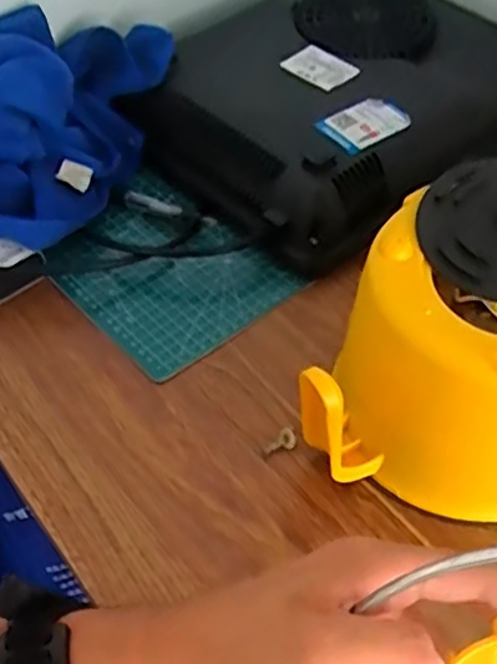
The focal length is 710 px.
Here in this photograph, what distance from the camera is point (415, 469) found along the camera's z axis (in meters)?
0.418

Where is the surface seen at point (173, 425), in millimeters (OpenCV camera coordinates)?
(-50, 63, 468)

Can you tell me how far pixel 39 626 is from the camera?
26.8cm

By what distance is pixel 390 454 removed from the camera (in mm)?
427

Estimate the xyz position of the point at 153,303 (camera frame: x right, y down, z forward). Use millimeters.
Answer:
(-72, -20, 541)

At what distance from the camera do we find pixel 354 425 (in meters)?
0.443

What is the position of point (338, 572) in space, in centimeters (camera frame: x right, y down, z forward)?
(3.2, 8.6, 24.8)

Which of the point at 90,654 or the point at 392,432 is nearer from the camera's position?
the point at 90,654

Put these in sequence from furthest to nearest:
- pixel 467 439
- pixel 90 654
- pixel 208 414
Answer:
pixel 208 414
pixel 467 439
pixel 90 654

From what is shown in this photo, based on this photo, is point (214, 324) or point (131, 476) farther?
point (214, 324)

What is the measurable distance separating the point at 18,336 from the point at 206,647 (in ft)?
1.081

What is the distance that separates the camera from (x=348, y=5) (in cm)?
71.0

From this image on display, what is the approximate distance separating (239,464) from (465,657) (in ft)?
0.698

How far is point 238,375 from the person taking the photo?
49.7 cm

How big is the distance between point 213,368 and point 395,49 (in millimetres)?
345

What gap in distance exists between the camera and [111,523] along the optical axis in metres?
0.419

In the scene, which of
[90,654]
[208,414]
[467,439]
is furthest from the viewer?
[208,414]

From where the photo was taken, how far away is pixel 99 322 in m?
0.525

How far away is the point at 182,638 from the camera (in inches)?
9.76

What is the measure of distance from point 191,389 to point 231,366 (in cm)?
3.3

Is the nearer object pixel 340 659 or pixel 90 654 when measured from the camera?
pixel 340 659

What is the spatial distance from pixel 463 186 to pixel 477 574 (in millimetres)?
243

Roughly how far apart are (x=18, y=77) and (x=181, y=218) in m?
0.153
